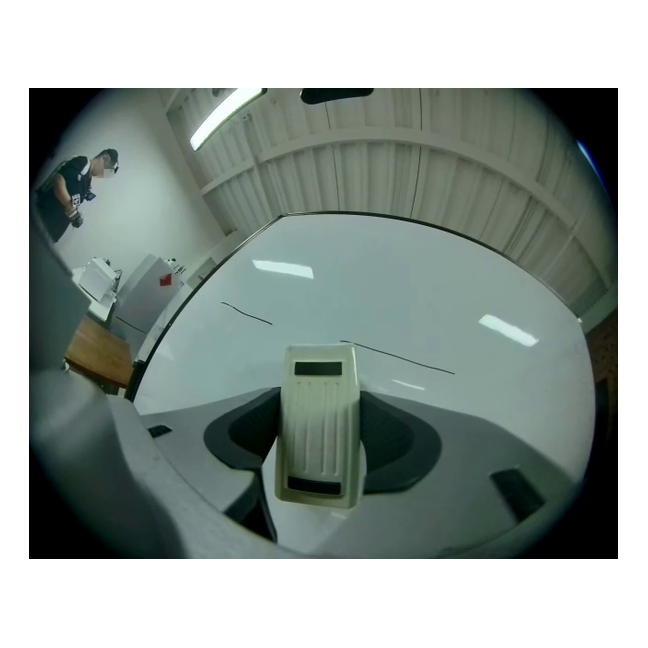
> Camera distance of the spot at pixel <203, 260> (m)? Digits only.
1.480
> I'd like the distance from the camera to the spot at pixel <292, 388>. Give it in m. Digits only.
0.085
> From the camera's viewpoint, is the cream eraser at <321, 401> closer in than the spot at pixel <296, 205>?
yes
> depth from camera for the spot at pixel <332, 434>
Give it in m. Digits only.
0.073
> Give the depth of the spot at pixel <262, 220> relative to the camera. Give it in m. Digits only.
1.343
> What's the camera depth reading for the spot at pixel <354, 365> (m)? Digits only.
0.087
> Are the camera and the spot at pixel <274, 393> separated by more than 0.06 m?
yes
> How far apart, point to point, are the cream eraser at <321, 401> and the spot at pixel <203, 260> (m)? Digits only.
2.395
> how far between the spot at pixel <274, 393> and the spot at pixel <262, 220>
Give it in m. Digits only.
1.920
